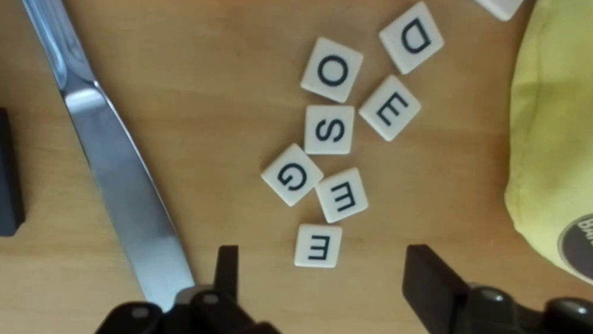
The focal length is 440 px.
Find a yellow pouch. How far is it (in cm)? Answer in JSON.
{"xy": [570, 133], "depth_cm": 15.8}
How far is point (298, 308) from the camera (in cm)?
19.7
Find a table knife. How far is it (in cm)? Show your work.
Location: (123, 182)
Edge pixels: (85, 157), (131, 136)
Size in the image = sqrt((131 - 85)^2 + (157 - 136)^2) = 51 px
Physical size ≈ 1.8 cm
Depth = focal length * physical size / size in the image = 440 * 1.8 / 51 = 15.5 cm
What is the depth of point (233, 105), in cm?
16.2
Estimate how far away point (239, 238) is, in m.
0.182
